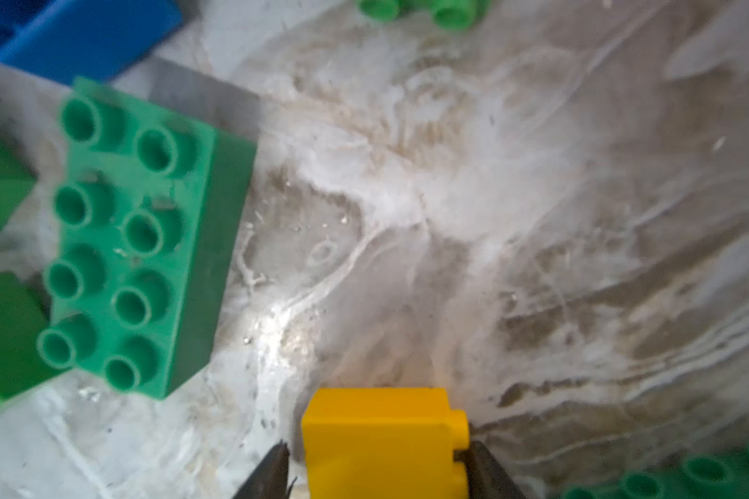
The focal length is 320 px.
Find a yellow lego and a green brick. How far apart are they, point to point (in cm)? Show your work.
Yellow lego: pixel (382, 439), depth ≈ 8.1 cm
Green brick: pixel (150, 197), depth ≈ 7.0 cm
Gap across the image ≈ 7.6 cm
Depth gap = 8.1 − 7.0 = 1.1 cm
Total distance = √(gap across the image² + depth gap²) = √(7.6² + 1.1²) = 7.7 cm
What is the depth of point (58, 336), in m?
0.08
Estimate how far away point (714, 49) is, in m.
0.07
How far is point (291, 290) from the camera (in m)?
0.09
